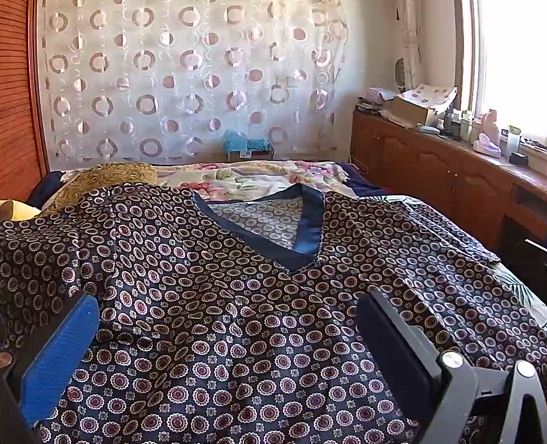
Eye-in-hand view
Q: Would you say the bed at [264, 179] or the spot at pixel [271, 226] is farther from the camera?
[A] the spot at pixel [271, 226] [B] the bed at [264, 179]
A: B
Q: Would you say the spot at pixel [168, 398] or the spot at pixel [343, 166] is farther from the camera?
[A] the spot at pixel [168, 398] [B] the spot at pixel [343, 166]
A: B
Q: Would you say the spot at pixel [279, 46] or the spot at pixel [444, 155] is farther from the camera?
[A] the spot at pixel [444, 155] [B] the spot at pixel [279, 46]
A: B
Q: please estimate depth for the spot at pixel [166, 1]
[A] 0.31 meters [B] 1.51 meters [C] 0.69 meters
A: B
